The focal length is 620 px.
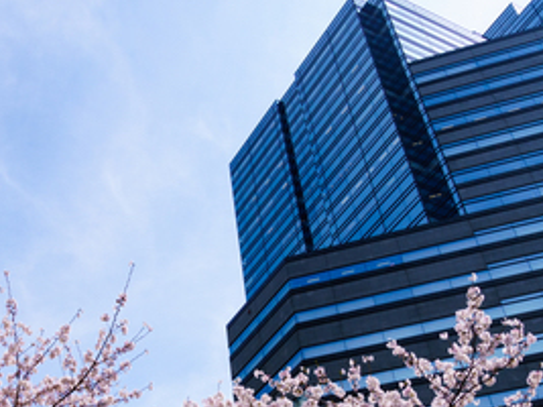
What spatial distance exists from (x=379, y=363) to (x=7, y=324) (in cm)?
4135

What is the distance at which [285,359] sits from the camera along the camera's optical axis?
52.0 metres

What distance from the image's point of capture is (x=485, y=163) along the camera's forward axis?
66.2m

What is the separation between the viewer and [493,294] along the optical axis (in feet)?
173

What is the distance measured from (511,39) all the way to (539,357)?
131ft

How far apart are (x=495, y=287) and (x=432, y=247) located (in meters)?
5.73

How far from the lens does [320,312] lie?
53.0 meters

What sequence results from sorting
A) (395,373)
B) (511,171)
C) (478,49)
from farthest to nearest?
(478,49) > (511,171) > (395,373)

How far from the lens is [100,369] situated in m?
11.1

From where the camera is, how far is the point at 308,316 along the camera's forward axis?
173 feet

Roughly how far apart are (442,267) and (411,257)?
2481 mm

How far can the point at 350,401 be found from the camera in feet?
41.7

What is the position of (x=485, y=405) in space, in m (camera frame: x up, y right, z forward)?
(-13.51, 13.57, 44.61)

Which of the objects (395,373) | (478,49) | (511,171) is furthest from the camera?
(478,49)

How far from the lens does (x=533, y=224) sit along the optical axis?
189 ft

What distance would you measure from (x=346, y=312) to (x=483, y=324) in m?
41.7

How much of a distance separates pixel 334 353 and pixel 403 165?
118 ft

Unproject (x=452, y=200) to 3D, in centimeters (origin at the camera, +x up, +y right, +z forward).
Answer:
(12, 1930, 7592)

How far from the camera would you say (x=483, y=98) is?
7176cm

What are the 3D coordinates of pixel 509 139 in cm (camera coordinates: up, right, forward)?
(600, 2214, 6742)

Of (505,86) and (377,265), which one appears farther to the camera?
(505,86)
